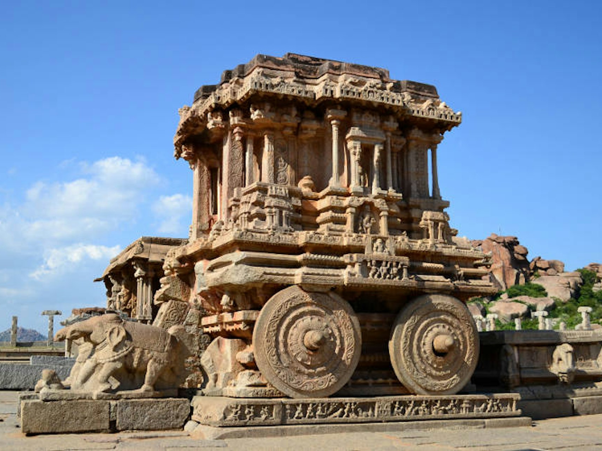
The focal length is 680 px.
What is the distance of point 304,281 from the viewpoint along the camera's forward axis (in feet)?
30.9

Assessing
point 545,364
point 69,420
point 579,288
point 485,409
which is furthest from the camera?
point 579,288

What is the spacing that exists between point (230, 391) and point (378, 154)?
468 centimetres

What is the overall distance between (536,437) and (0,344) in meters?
44.1

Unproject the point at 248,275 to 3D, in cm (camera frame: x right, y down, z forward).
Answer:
(-71, 68, 926)

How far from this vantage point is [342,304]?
9791 millimetres

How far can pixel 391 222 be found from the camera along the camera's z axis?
1159cm

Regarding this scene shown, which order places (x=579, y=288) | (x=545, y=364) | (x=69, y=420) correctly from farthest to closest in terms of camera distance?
(x=579, y=288)
(x=545, y=364)
(x=69, y=420)

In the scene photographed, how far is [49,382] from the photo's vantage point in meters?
8.87

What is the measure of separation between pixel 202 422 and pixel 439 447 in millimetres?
3076

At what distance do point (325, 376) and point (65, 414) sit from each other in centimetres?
344

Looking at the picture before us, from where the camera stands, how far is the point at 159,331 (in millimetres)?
9579

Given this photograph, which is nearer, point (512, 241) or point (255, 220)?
point (255, 220)

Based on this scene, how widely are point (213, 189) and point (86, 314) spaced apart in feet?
37.1

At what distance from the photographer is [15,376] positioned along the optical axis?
15.4 meters

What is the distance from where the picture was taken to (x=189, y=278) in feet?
41.0

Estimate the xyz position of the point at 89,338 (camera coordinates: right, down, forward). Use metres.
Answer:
(-2.91, 1.56, 9.41)

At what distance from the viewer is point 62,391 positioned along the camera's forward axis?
883 centimetres

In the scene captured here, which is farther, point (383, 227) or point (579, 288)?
point (579, 288)

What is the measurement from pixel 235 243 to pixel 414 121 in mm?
4521

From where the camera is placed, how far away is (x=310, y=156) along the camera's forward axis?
1165 centimetres

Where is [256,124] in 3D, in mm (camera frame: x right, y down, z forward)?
(-737, -1676, 11306)

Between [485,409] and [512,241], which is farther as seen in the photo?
[512,241]
